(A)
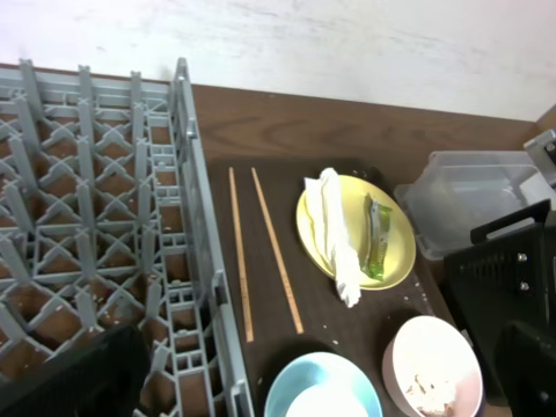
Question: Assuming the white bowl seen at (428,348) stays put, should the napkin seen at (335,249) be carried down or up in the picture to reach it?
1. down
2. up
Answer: 1. down

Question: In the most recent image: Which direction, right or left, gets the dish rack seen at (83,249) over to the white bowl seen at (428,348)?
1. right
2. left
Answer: 1. right

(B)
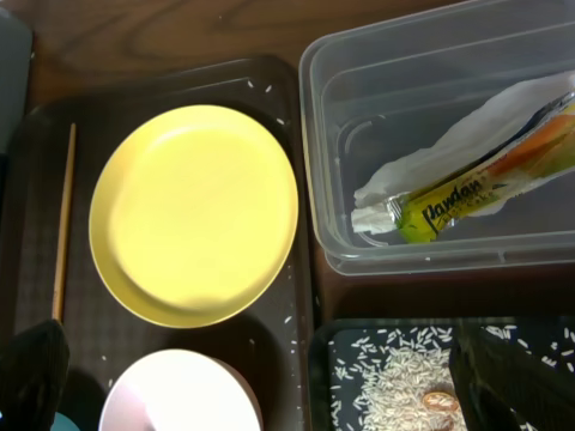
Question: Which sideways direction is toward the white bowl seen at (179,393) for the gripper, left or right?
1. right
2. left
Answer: 2. left

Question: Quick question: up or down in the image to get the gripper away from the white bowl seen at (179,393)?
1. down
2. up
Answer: 2. up

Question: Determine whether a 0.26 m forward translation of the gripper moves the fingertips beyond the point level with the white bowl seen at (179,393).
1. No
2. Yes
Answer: 2. Yes

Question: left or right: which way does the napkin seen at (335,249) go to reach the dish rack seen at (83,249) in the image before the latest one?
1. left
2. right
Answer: 1. left

